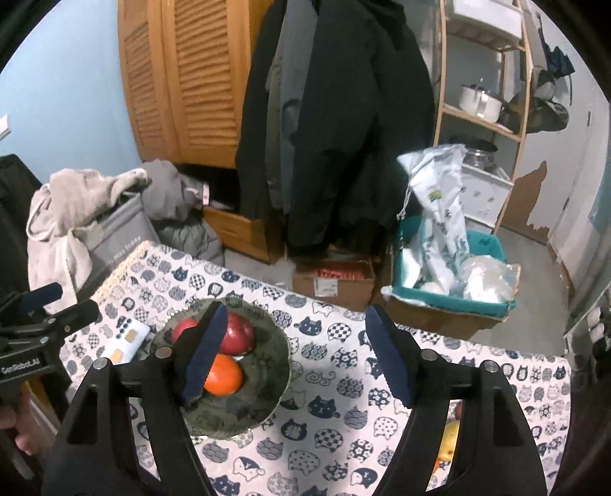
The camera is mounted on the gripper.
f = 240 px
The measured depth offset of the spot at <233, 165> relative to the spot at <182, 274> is 251 mm.
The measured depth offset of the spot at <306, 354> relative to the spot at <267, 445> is 109 mm.
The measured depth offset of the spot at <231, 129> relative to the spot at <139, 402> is 376 mm.
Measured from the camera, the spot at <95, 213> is 494 mm away.
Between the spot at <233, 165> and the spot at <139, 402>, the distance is 713 mm.
